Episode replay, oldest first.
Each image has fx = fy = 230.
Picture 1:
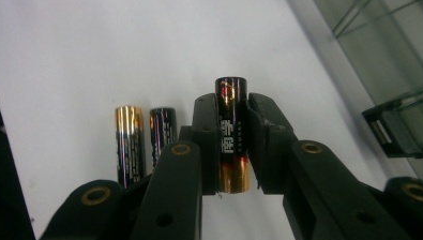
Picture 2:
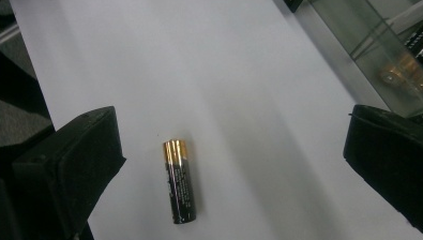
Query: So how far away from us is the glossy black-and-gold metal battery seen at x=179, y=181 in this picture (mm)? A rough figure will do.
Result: roughly 139 millimeters
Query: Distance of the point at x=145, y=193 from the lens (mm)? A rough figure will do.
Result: roughly 153 millimeters
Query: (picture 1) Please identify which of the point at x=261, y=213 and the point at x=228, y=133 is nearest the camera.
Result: the point at x=228, y=133
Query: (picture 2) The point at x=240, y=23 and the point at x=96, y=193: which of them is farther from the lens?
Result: the point at x=240, y=23
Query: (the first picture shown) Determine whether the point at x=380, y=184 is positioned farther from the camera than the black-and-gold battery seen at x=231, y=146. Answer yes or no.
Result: yes
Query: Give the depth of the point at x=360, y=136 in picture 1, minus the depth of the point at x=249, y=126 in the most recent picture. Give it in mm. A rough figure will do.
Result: -25 millimeters
